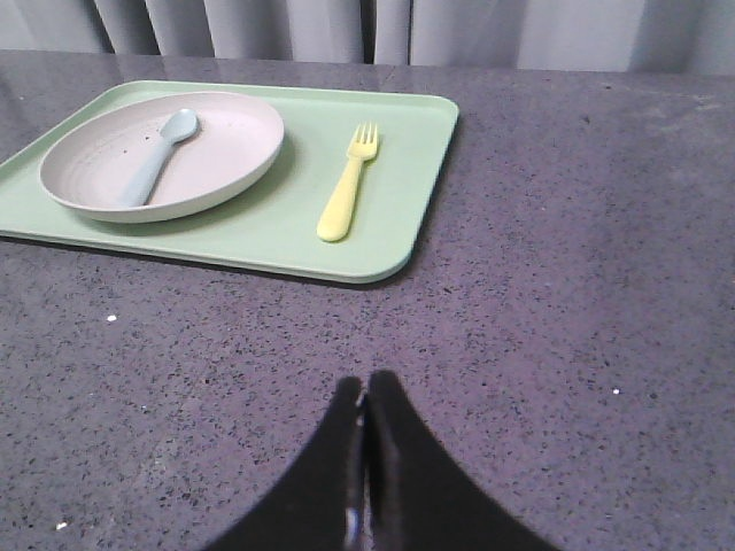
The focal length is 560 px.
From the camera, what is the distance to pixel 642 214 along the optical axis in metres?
0.40

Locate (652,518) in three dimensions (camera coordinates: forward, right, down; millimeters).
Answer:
(241, 122, 108)

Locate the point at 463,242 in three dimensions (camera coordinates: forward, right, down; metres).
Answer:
(0.390, 0.068, -0.013)

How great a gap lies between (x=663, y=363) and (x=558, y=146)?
0.23 metres

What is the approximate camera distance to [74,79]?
2.158ft

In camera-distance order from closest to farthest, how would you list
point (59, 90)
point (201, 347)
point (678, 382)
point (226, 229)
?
point (678, 382)
point (201, 347)
point (226, 229)
point (59, 90)

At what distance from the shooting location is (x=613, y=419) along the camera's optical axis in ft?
0.91

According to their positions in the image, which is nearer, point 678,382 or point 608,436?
point 608,436

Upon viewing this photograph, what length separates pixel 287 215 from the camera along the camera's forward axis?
42.5 centimetres

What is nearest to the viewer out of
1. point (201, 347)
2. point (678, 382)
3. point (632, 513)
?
point (632, 513)

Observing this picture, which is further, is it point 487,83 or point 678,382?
point 487,83

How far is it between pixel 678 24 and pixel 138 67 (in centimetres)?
58.9

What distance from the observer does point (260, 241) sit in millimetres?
401

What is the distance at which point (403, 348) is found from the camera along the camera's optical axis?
1.055 feet

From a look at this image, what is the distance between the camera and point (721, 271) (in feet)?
1.16

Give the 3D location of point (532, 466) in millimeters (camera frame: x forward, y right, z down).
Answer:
(263, 78, 94)

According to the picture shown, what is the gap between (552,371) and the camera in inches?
11.91

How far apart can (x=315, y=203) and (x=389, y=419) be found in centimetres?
35.2

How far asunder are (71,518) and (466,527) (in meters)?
0.26

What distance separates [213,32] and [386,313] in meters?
0.50

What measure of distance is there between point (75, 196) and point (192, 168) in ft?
0.30

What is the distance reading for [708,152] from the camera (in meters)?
0.46

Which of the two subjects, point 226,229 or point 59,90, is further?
point 59,90
